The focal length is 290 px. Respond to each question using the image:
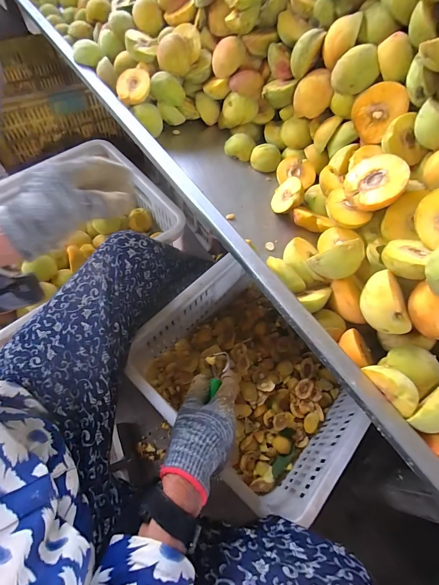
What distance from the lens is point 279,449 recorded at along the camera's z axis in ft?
1.76

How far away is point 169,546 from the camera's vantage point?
0.26m

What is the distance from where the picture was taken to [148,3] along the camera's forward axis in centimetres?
54.2

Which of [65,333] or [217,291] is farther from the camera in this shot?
[217,291]

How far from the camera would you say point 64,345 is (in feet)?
1.27

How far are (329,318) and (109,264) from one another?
12.38 inches

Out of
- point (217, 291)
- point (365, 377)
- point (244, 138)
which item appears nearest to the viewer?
point (365, 377)

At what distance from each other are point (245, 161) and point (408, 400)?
1.446ft

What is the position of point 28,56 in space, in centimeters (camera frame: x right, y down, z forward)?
(-61.4, -76.0, 93.8)

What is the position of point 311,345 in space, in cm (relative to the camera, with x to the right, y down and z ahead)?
(9.7, 5.6, 30.6)

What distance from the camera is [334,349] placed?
0.30 meters

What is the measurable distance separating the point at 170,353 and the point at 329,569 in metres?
0.40

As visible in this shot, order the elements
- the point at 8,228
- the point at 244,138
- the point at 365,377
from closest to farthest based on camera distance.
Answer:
the point at 8,228 → the point at 365,377 → the point at 244,138

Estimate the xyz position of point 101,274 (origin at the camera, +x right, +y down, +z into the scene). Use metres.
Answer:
(-0.173, -0.027, 0.428)

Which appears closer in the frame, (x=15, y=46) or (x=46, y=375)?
(x=46, y=375)

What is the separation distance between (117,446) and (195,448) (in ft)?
1.35

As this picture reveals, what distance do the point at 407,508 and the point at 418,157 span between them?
0.46m

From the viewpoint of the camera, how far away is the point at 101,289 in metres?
0.42

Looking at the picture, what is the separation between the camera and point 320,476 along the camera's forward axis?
1.332ft

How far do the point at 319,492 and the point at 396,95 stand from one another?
0.51 metres

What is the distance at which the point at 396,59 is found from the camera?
363 millimetres

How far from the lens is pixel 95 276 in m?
0.43

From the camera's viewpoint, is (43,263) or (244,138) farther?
(43,263)
